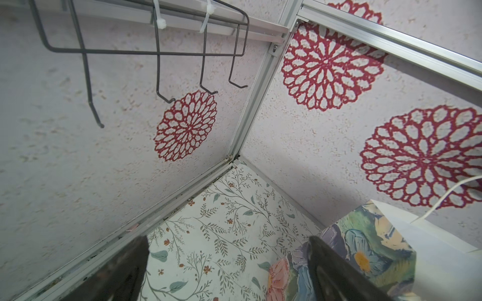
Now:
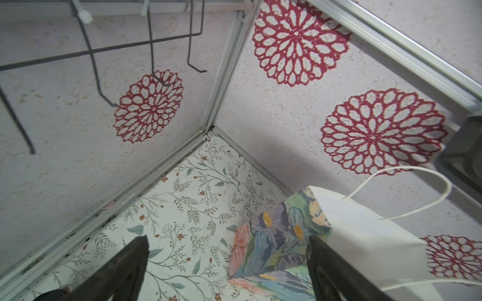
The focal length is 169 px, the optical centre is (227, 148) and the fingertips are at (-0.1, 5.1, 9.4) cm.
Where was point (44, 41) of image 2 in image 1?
[120, 47]
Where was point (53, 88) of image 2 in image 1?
[116, 92]
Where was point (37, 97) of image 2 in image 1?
[102, 98]
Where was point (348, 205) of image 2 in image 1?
[423, 231]
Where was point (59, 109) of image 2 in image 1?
[115, 113]
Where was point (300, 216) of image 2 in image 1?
[362, 240]
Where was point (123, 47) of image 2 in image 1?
[184, 54]
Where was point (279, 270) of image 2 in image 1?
out of view
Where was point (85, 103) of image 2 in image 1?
[136, 111]
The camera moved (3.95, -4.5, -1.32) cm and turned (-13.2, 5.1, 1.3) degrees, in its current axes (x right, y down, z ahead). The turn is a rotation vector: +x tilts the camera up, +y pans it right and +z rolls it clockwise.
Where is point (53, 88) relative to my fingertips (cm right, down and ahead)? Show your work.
Same point in image 1: (116, 92)
Lens distortion: small
Without the rotation = (116, 92) rotated by (13.2, -5.1, -1.3) degrees = (76, 41)
Shift in y = 41 - 88 = -47 px
Pixels from centre = 41 - 148 = -107 px
Depth = (focal length * move down - pixels from centre * move ahead) / shift = (169 * (-4.5) - (-107) * (-1.32)) / (-47) = (-760.5 - 141.24) / (-47) = -901.74 / (-47) = 19.2 cm
Right of the camera ≈ -19.7 cm
Down from the camera ≈ -6.5 cm
From the fingertips = (right, down, depth) - fingertips = (-19.7, -6.5, 19.2) - (-0.1, 5.1, 9.4) = (-19.6, -11.6, 9.8) cm
Would closing now pinch that exact spot? no
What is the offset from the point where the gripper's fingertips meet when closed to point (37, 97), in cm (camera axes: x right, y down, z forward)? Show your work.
Same point in image 1: (102, 98)
Lens distortion: small
Without the rotation = (102, 98) rotated by (13.2, -5.1, -1.3) degrees = (60, 49)
Shift in y = 49 - 97 = -48 px
Pixels from centre = 49 - 148 = -99 px
Depth = (focal length * move down - pixels from centre * move ahead) / shift = (169 * (-4.5) - (-99) * (-1.32)) / (-48) = (-760.5 - 130.68) / (-48) = -891.18 / (-48) = 18.6 cm
Right of the camera ≈ -20.9 cm
Down from the camera ≈ -5.3 cm
From the fingertips = (right, down, depth) - fingertips = (-20.9, -5.3, 18.6) - (-0.1, 5.1, 9.4) = (-20.8, -10.4, 9.2) cm
Would closing now pinch that exact spot? no
